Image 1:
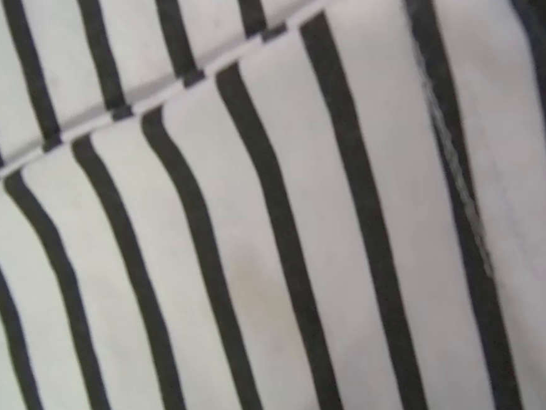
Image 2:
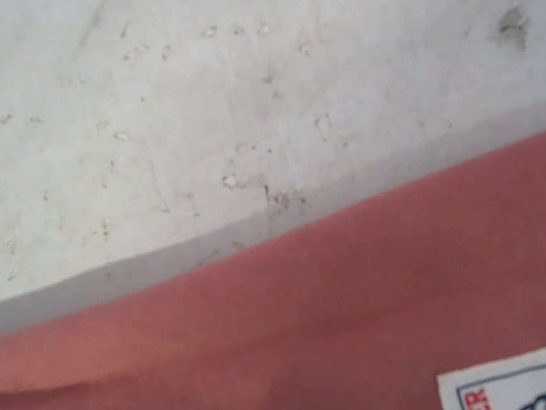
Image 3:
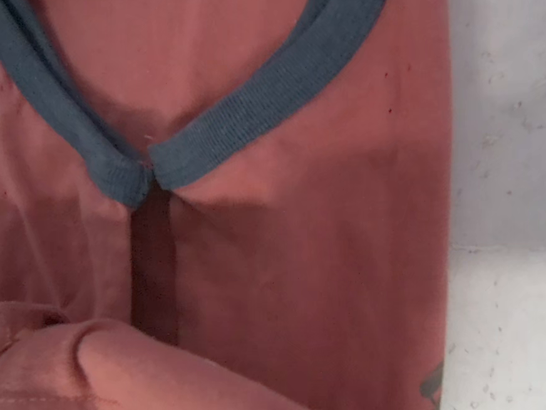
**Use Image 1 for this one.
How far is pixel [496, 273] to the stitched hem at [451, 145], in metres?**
Around 0.026 m, point to point.

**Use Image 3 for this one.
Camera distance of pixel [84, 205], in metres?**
I'd say 0.188 m.

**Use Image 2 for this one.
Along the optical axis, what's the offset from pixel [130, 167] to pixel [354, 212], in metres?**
Close to -0.020 m.

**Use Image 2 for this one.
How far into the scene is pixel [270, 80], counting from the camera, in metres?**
It's about 0.103 m away.

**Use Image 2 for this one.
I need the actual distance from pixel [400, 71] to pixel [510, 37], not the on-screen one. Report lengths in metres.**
Best guess: 0.024 m.

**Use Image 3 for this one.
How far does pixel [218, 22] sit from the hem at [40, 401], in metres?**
About 0.137 m.

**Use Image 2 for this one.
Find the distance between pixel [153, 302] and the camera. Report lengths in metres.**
The camera is 0.100 m from pixel [153, 302].

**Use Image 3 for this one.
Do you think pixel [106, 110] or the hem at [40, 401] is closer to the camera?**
The hem at [40, 401] is the nearer one.

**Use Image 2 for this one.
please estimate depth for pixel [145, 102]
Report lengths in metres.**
Approximately 0.110 m.

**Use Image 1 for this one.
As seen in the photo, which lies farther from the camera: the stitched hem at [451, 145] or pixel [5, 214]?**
Pixel [5, 214] is farther.

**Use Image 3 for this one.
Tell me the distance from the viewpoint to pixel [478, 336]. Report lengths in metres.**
0.140 m from the camera.

